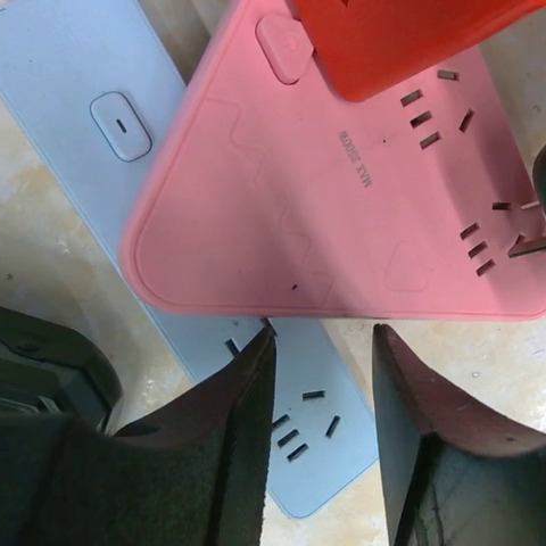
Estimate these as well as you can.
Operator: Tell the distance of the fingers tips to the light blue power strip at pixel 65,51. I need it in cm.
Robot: 10.4 centimeters
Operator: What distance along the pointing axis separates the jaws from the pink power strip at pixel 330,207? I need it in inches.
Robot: 0.4 inches
